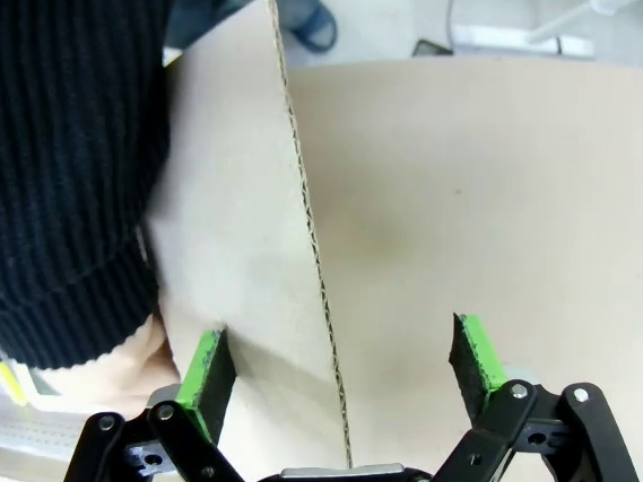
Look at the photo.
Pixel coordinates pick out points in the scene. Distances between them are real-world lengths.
(1) need distance pixel (445, 72) to pixel (280, 212)
Solution: About 20.6 centimetres
(2) So which is further, pixel (472, 187) or pixel (172, 272)?
Solution: Pixel (472, 187)
(3) Judge whether pixel (563, 228) lies more than 20 centimetres away from the camera.
Solution: Yes
(4) Distance of pixel (589, 225) from the lens?
Solution: About 27.8 centimetres
(5) Check: pixel (280, 212) nearer than 6.8 centimetres to camera?
Solution: No
(6) From this vantage point, how far off is pixel (524, 265)?
Solution: About 28.9 centimetres
